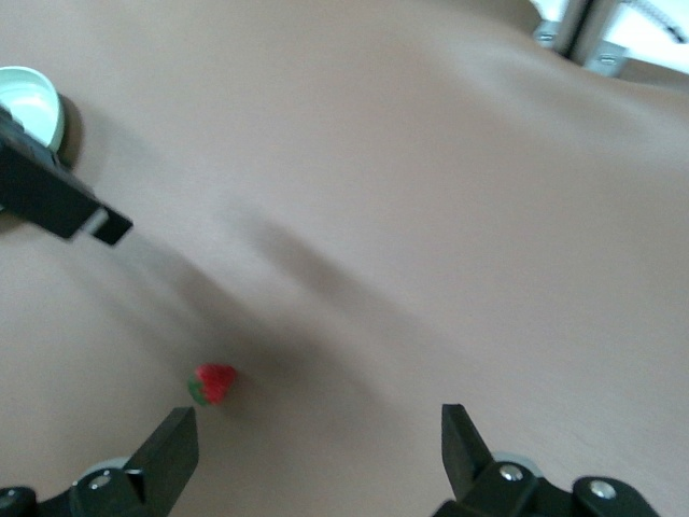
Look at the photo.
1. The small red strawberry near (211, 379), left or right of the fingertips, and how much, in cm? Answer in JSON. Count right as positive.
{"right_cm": -9.1}
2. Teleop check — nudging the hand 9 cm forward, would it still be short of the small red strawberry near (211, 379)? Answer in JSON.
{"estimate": true}
